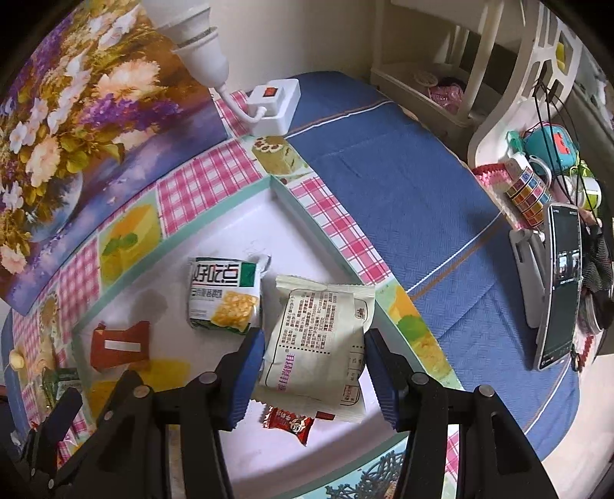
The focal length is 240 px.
estimated depth of point (454, 234) (inches)	7.8
point (413, 220) distance to camera (inches)	8.1
point (236, 182) depth from viewpoint (inches)	9.2
nearest to cam (point (256, 236)|point (434, 124))	point (256, 236)
point (352, 465) distance from lens (inches)	4.7
estimated depth of point (444, 329) (inches)	6.7
direct distance point (413, 220)–point (434, 124) (inches)	9.1
straight-line distance point (444, 329) to point (236, 182) (inches)	9.8
